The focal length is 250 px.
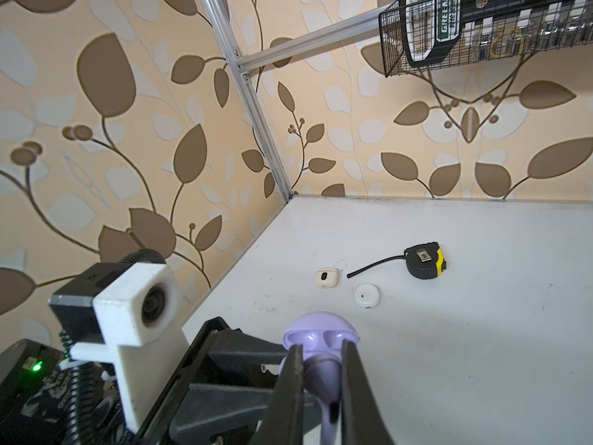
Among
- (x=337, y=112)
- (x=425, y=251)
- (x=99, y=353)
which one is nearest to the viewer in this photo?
(x=99, y=353)

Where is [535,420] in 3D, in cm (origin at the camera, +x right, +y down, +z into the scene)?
(28.7, 22.3, 27.7)

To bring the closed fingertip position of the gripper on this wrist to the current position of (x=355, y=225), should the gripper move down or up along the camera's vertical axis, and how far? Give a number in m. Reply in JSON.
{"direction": "up", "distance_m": 0.042}

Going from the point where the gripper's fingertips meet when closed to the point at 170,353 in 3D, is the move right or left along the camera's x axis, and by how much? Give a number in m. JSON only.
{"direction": "left", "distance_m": 0.090}

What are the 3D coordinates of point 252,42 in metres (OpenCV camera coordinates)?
(-0.119, -0.470, 0.701)

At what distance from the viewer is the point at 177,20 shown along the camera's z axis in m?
0.63

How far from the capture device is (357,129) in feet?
2.21

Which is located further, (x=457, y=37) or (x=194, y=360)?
(x=457, y=37)

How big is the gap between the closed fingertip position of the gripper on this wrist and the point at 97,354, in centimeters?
11.9

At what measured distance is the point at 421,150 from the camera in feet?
2.01

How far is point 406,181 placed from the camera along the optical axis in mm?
685

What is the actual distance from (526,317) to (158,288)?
19.37 inches

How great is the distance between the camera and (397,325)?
16.74 inches

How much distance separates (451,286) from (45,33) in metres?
0.82

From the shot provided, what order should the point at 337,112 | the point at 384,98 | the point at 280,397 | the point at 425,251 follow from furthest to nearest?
the point at 337,112, the point at 384,98, the point at 425,251, the point at 280,397

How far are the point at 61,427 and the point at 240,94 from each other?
31.05 inches

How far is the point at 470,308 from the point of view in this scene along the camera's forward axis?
399 millimetres

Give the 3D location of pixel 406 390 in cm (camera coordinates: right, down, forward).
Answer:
(16.0, 22.7, 35.2)

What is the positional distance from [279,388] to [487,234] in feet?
1.94

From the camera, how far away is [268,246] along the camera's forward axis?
0.74m

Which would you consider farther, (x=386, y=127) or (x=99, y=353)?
(x=386, y=127)

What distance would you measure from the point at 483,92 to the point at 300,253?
1.753 feet

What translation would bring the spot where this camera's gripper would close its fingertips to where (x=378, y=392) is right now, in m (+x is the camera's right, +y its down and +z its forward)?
(0.114, 0.187, 0.270)

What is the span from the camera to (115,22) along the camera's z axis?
0.54 meters

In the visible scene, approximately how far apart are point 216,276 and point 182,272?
106 mm

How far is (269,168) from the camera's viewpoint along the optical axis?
909mm
